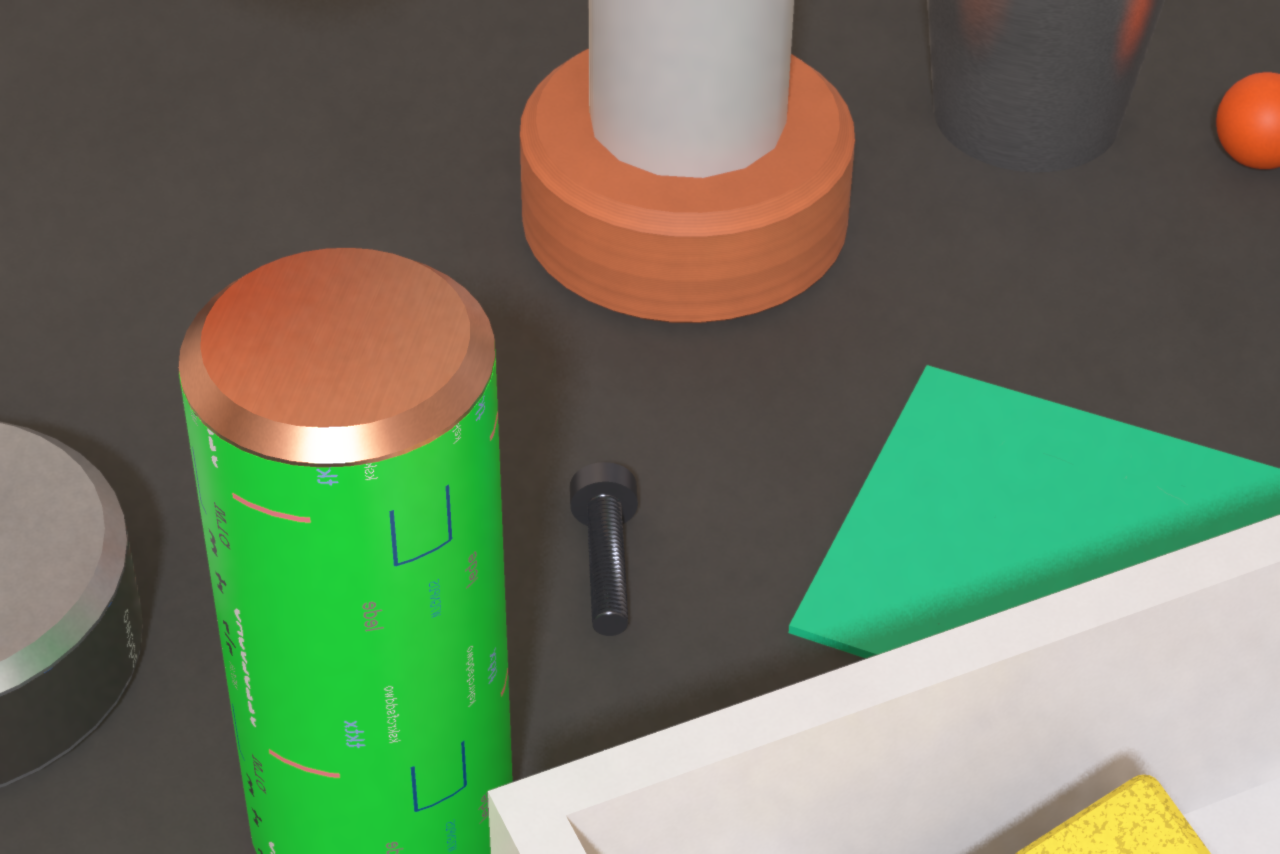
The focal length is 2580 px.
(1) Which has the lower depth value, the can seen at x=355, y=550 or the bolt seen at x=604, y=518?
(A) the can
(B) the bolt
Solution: A
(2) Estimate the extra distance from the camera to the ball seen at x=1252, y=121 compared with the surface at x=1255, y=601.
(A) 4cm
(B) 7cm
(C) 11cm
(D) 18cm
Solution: D
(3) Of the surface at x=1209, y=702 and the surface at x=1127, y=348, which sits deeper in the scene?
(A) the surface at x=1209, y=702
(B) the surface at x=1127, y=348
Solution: B
